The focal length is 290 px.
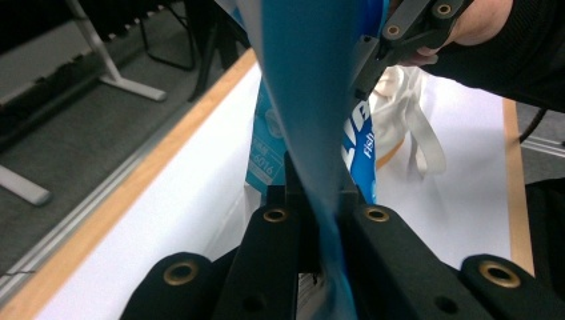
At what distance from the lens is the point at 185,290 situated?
5.4 centimetres

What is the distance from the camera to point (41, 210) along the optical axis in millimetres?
1191

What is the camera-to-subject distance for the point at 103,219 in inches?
17.09

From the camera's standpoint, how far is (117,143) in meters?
1.422

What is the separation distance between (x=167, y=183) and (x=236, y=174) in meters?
0.111

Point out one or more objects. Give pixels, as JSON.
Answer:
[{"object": "blue film", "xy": [307, 86]}]

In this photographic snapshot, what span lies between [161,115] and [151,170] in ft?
3.800

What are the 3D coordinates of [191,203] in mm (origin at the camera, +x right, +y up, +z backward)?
(-136, -64, -429)

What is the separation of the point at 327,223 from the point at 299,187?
15mm

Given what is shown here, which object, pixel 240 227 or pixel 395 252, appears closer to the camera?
pixel 395 252

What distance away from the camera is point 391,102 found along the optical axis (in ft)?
1.202

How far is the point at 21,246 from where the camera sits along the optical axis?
3.559ft

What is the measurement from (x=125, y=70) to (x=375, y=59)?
207.5cm

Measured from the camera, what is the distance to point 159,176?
1.532 feet

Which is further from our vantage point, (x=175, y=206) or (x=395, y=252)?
(x=175, y=206)

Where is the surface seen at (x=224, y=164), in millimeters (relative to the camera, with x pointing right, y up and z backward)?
(-95, -7, -473)

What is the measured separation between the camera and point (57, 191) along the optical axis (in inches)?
49.32

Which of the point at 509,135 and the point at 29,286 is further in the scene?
the point at 509,135
